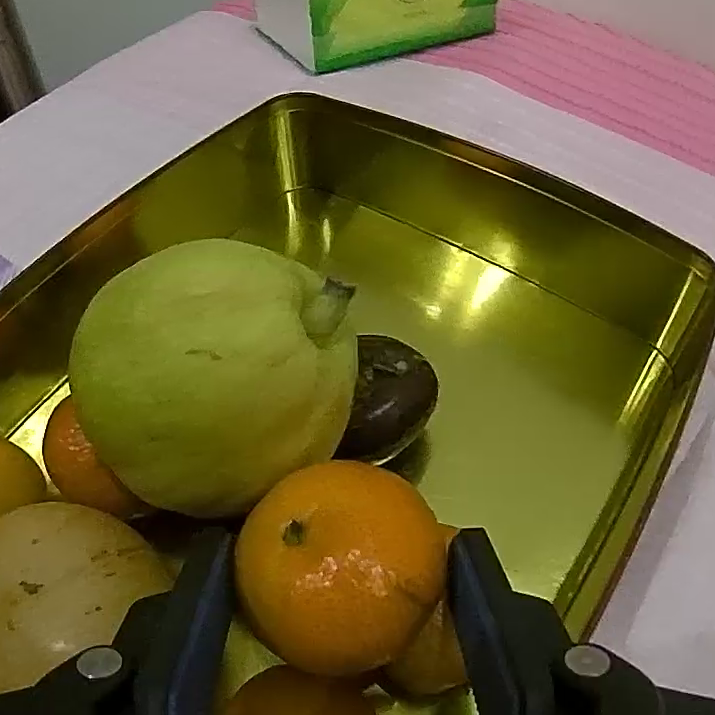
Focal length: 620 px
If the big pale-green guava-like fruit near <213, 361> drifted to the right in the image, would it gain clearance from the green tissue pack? No.
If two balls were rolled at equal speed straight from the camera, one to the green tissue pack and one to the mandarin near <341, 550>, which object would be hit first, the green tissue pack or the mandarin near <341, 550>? The mandarin.
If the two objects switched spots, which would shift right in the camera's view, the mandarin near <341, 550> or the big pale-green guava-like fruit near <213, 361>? The big pale-green guava-like fruit.
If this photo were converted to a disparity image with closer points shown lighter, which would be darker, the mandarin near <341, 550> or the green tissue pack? The green tissue pack.
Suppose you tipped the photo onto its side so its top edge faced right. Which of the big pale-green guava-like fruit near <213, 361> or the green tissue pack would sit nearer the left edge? The big pale-green guava-like fruit.
